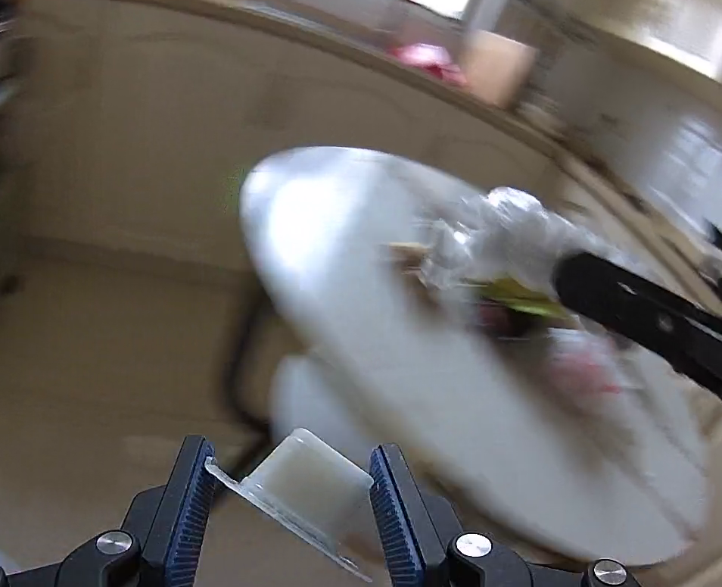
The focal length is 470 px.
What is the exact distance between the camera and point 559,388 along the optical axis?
0.341 metres

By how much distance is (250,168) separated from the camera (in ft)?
3.698

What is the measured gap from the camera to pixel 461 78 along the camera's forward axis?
4.844 ft

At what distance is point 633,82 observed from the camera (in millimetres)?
1646

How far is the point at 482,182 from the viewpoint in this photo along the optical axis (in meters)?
1.333

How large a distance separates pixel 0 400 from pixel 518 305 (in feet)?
3.118

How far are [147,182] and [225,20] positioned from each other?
0.439 metres

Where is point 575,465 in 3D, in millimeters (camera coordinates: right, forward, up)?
(144, 278, -107)

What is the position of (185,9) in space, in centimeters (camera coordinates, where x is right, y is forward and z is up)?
(-34.4, 84.2, 61.8)

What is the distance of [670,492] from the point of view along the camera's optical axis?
309 mm

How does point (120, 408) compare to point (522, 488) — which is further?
point (120, 408)

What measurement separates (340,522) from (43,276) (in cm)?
125.4

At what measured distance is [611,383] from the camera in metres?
0.391

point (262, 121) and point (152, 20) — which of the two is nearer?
point (152, 20)

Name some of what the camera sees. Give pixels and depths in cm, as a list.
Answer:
- small white plastic cup (307, 484): 11.6 cm
- pale tiled floor (61, 397): 83.6 cm

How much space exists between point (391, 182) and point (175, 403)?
0.711m

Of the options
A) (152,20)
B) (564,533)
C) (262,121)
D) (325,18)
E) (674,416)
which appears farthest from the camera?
(325,18)

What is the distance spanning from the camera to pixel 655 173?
1559 millimetres
